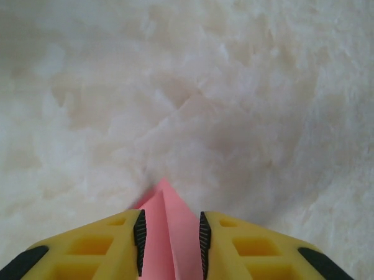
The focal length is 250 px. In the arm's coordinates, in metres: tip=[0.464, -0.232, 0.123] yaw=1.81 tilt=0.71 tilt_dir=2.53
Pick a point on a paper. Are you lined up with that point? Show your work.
Paper: at (166, 211)
Spot straight below the gripper: (96, 177)
Gap right in the picture ≈ 0.061 m
Gap up in the picture ≈ -0.037 m
Picture right, in the arm's axes = (cos(yaw), sin(yaw)) = (cos(1.81), sin(1.81)) = (-0.237, 0.972)
Picture up, in the arm's axes = (-sin(yaw), cos(yaw)) = (-0.972, -0.237)
Move = gap right · picture right + gap up · picture up = 0.061 · (-0.237, 0.972) + (-0.037) · (-0.972, -0.237) = (0.022, 0.068) m
New position = tip + move = (0.464, -0.232) + (0.022, 0.068) = (0.486, -0.164) m
Distance to move = √(0.022² + 0.068²) = 0.071 m
Lined up (within 0.02 m)? 0.071 ≥ 0.02, so no
